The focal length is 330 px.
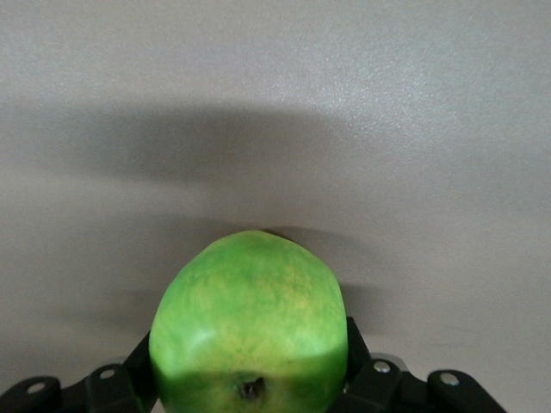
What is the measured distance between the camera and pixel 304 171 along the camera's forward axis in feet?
0.49

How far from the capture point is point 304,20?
13.4 cm

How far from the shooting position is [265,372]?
103mm

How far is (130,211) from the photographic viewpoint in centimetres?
16.0

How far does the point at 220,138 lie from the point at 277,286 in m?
0.07

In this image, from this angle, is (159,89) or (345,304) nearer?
(159,89)

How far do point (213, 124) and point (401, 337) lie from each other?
14.2 cm

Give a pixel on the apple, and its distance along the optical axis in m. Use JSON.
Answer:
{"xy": [250, 331], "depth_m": 0.102}

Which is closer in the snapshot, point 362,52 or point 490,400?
point 490,400

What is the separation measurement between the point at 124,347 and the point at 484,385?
0.20m

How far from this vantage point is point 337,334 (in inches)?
4.48

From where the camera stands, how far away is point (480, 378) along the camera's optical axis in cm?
17.7

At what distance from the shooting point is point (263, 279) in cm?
11.0

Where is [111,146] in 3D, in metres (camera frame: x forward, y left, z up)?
(0.152, 0.076, 0.028)

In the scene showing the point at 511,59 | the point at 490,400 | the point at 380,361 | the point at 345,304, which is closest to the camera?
the point at 490,400

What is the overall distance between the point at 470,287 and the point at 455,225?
3.4cm

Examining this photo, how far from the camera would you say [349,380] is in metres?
0.12

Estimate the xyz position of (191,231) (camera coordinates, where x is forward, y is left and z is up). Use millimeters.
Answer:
(161, 42, -12)
